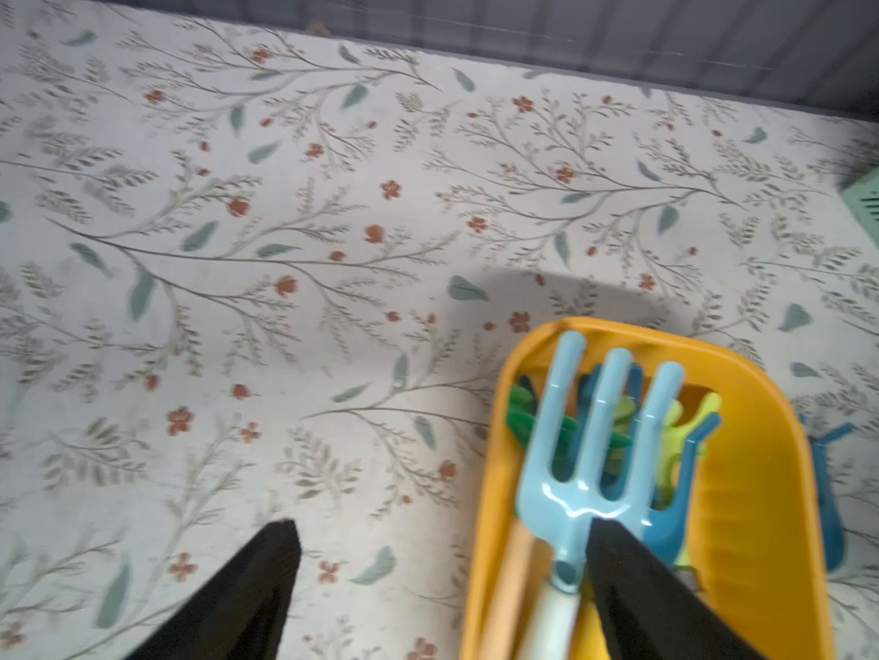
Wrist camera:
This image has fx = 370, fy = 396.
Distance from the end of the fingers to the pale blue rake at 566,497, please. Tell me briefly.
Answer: Something like 4.8 inches.
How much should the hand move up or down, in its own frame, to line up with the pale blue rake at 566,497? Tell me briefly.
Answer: You'd move 2.8 inches down.
